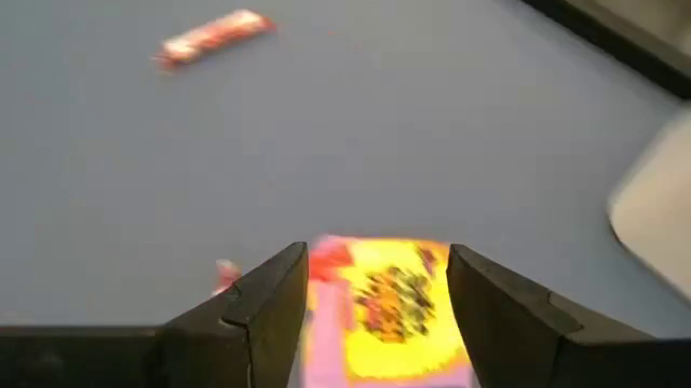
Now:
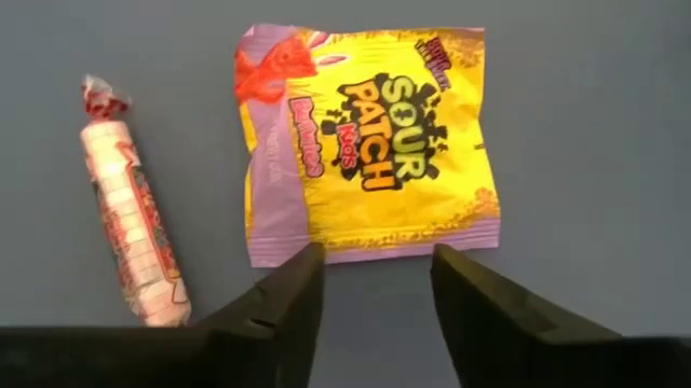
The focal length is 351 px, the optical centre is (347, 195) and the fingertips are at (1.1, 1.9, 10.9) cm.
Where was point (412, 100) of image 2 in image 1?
[414, 286]
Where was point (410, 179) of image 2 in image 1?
[411, 336]
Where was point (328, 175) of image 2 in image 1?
[360, 330]
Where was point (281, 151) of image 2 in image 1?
[332, 314]
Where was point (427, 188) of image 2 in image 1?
[421, 343]
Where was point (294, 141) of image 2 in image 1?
[340, 308]
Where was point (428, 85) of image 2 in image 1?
[423, 276]
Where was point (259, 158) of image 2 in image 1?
[319, 320]
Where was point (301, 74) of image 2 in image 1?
[345, 265]
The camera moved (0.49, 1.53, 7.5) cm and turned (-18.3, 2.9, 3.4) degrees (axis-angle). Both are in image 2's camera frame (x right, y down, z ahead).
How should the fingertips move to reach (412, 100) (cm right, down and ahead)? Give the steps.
Match in image 1: (414, 286)
Lens distortion: small
Corrected for the turn = (414, 286) rotated by (18.3, -2.9, -3.4) degrees = (396, 168)
Parallax in y = 168 - 100 = 68 px
Pixels from centre = 168 - 195 = -27 px
Depth = (focal length * move down - pixels from centre * move ahead) / parallax = (351 * 1.53 - (-27) * 7.5) / 68 = (537.03 - (-202.5)) / 68 = 739.53 / 68 = 10.9 cm
Right of the camera = (x - centre x) * depth / focal length = (412 - 347) * 10.9 / 351 = 2.0 cm
Down from the camera = (y - centre y) * depth / focal length = (100 - 195) * 10.9 / 351 = -3.0 cm
From the fingertips = (right, down, depth) - fingertips = (2.0, -3.0, 10.9) - (1.1, 1.9, 10.9) = (0.9, -4.9, 0.0) cm
Would the fingertips close on that exact spot? no
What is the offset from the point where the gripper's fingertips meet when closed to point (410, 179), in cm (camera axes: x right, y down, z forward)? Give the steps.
Match in image 1: (411, 336)
Lens distortion: small, but the parallax is too slight for a reliable depth
Depth ≈ 10.8 cm
Right of the camera = (x - centre x) * depth / focal length = (410 - 347) * 10.8 / 351 = 1.9 cm
Down from the camera = (y - centre y) * depth / focal length = (179 - 195) * 10.8 / 351 = -0.5 cm
From the fingertips = (right, down, depth) - fingertips = (1.9, -0.5, 10.8) - (1.1, 1.9, 10.9) = (0.8, -2.4, -0.1) cm
Would the fingertips close on that exact spot? no
